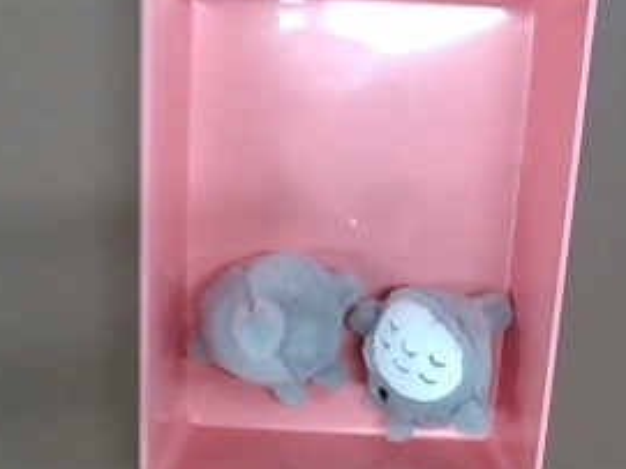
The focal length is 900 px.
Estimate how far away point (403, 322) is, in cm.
56.0
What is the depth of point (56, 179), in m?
0.595
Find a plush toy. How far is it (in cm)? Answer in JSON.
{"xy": [426, 338], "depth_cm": 55.2}
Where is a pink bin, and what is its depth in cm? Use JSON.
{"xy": [366, 114], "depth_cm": 58.2}
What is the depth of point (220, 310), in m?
0.558
